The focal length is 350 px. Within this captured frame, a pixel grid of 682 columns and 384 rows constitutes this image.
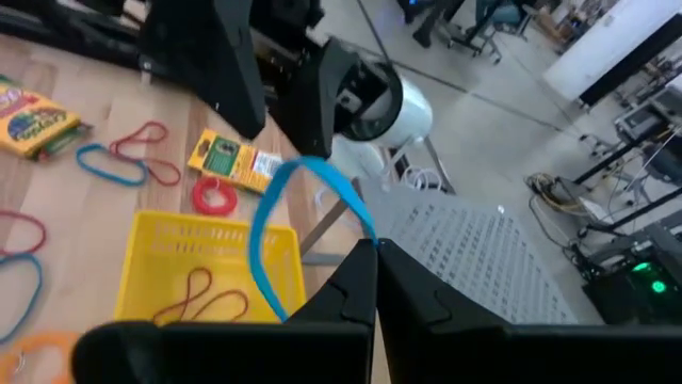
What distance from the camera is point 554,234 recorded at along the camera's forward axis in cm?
273.5

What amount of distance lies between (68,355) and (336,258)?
27.7 cm

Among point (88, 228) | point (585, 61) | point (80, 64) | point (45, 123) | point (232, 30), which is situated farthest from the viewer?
point (585, 61)

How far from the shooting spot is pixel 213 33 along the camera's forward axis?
14.7cm

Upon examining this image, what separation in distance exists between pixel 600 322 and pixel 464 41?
140.11 inches

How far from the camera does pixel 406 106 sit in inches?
17.81

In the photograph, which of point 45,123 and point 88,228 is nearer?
point 88,228

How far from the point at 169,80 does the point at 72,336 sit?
1.157ft

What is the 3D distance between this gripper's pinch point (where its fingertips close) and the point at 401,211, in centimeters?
21.6

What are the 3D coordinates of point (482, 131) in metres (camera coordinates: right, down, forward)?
(1.340, -0.588, 3.295)

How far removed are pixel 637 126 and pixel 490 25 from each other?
212.6cm

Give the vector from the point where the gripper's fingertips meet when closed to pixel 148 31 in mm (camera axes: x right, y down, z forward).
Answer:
(-96, -90, 44)

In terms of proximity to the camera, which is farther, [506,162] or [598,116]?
[598,116]

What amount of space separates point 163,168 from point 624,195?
428.5 cm

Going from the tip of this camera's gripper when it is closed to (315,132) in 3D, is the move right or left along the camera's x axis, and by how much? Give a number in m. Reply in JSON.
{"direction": "left", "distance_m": 0.022}

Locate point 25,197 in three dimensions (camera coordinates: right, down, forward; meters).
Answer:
(-0.291, 0.004, 0.318)

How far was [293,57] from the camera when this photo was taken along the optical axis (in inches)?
8.00

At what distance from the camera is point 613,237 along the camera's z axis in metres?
2.988

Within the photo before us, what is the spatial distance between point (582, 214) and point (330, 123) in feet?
11.704

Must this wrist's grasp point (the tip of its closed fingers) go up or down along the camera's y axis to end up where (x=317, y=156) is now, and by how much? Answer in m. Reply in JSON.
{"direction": "up", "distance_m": 0.035}

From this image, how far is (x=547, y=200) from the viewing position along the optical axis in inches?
118.58

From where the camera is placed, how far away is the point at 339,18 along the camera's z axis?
334.4 cm

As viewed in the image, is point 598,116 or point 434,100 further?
point 598,116

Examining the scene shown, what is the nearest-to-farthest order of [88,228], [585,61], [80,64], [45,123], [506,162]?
[88,228] < [45,123] < [80,64] < [506,162] < [585,61]

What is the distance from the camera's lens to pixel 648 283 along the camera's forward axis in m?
2.125

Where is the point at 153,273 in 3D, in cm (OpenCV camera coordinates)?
(-17.9, 7.6, 33.1)

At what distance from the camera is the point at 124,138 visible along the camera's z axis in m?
0.405
